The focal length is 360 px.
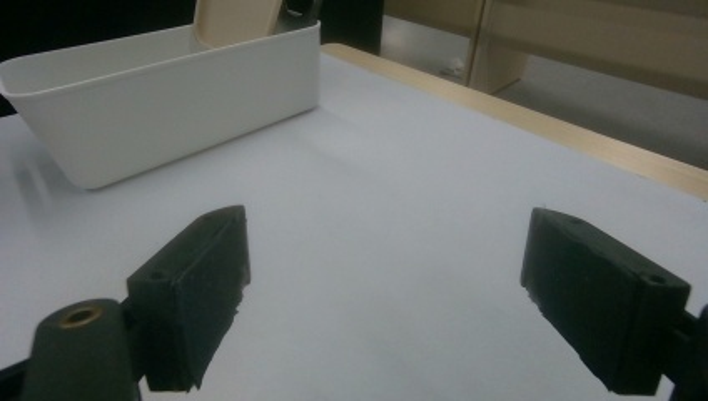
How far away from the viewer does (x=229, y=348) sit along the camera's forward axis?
21.0cm

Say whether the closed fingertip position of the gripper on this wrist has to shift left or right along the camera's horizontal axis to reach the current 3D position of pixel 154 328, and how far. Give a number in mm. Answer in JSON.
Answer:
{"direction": "left", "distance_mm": 44}

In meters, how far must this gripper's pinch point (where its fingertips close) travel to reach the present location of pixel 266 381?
0.136

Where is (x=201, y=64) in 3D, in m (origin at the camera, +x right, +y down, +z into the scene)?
(-0.133, -0.120, 0.315)

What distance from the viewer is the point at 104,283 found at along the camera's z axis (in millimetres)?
246

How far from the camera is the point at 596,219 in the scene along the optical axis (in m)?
0.287

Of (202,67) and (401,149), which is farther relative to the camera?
(401,149)

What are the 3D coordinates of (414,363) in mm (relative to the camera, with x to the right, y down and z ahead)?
(35, 91, 203)

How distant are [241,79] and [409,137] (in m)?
0.179

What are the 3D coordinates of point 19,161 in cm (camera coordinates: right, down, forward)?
(-33.0, -4.0, 35.5)

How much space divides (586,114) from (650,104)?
1.270 feet

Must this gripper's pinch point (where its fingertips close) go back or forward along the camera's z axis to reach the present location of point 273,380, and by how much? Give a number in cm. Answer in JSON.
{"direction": "forward", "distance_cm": 8.5}

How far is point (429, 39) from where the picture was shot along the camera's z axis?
259.3 centimetres

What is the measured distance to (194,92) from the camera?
32.5 cm

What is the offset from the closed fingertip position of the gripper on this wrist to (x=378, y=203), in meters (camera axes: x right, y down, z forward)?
(0.012, -0.007, 0.194)

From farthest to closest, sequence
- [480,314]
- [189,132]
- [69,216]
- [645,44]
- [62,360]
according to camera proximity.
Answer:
[645,44] > [189,132] > [69,216] > [480,314] > [62,360]

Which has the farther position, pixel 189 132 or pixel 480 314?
pixel 189 132

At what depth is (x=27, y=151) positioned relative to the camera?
0.369 metres

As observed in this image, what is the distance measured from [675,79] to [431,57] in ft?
4.357

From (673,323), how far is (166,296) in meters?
0.090

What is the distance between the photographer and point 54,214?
29.8 centimetres

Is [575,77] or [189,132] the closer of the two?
[189,132]

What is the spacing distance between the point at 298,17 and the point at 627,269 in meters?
0.404

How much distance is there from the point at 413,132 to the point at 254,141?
0.169m

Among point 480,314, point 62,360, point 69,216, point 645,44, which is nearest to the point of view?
point 62,360

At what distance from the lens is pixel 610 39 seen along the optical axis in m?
1.338

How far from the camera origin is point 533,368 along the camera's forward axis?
19.9cm
